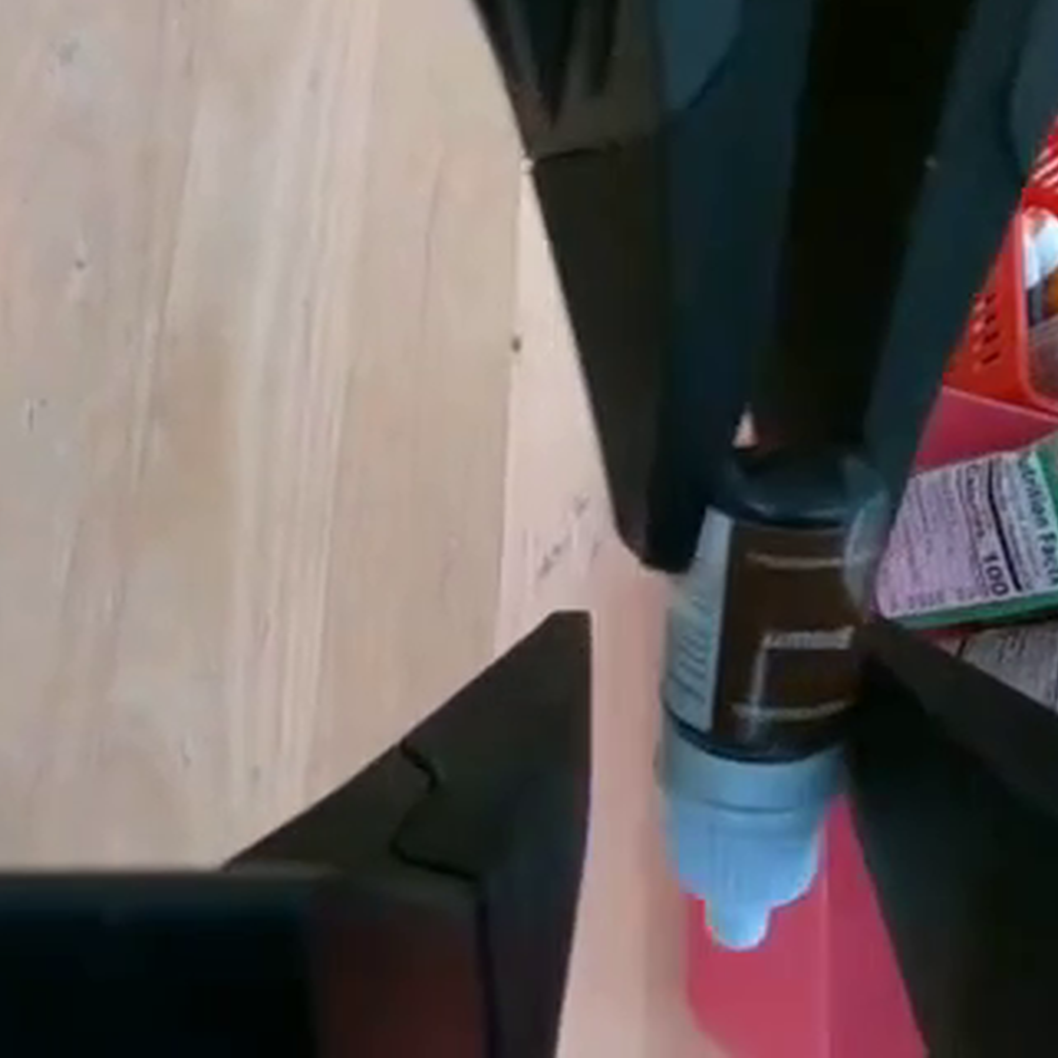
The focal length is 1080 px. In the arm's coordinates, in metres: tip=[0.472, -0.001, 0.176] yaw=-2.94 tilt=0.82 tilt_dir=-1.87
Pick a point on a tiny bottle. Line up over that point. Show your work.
Tiny bottle: pixel (759, 657)
Going straight down, the gripper lands at: (709, 651)
Gap right in the picture: about -0.008 m (as if seen from straight overhead; perspective puts the point's pixel right of the landing spot)
Gap up in the picture: about -0.003 m
Picture right, in the arm's axes = (cos(yaw), sin(yaw)) = (cos(-2.94), sin(-2.94)) = (-0.980, -0.200)
Picture up, in the arm's axes = (-sin(yaw), cos(yaw)) = (0.200, -0.980)
Move = gap right * picture right + gap up * picture up = -0.008 * (-0.980, -0.200) + (-0.003) * (0.200, -0.980) = (0.007, 0.005) m
New position = tip + move = (0.472, -0.001) + (0.007, 0.005) = (0.479, 0.004) m
Distance to move = sqrt(0.007^2 + 0.005^2) = 0.009 m
Lined up already (within 0.02 m)? 0.009 < 0.02, so yes
